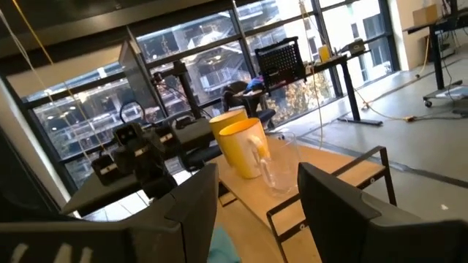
> What's the forward offset of the orange mug at (245, 149) from the fingertips along the tool axis, in m?
The orange mug at (245, 149): 0.307 m.
